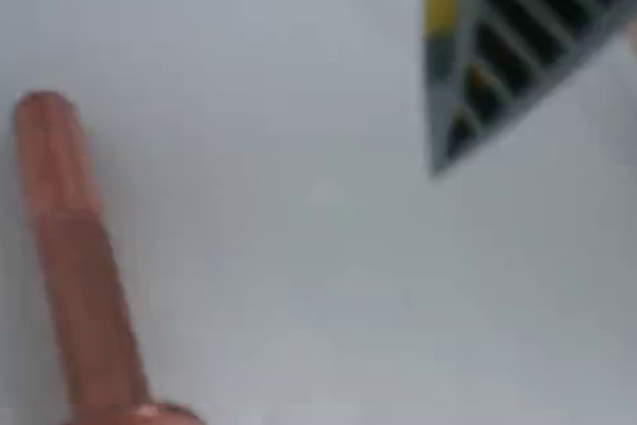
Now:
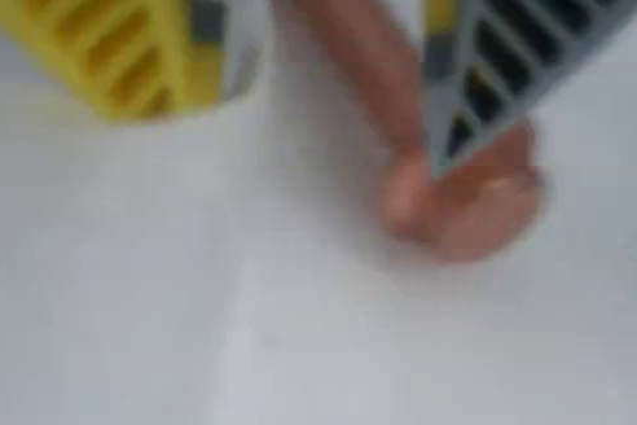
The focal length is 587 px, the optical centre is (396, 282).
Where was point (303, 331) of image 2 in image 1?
[331, 279]
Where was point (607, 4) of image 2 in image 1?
on the gripper
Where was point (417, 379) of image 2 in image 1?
[438, 285]
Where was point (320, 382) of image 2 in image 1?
[357, 323]
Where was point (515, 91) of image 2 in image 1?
on the gripper
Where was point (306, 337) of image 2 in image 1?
[335, 285]
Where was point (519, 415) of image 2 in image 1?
[530, 282]
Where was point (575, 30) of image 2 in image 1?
on the gripper
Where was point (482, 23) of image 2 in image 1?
on the gripper
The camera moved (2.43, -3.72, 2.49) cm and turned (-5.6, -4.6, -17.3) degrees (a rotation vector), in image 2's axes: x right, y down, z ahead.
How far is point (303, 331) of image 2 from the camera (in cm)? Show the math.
Match in image 1: (331, 279)
Lens distortion: small
Without the rotation = (331, 279) rotated by (5.6, 4.6, 17.3) degrees = (390, 210)
Parallax in y = 210 − 331 = -121 px
Pixels from centre = 210 − 282 = -72 px
Depth = (focal length × move down − pixels from centre × move ahead) / parallax = (587 × (-3.72) − (-72) × 2.49) / (-121) = (-2183.64 − (-179.28)) / (-121) = -2004.36 / (-121) = 16.6 cm
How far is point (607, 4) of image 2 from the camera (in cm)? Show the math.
Match in image 1: it moves with the camera, so can't triangulate
Estimated depth ≈ 6.1 cm
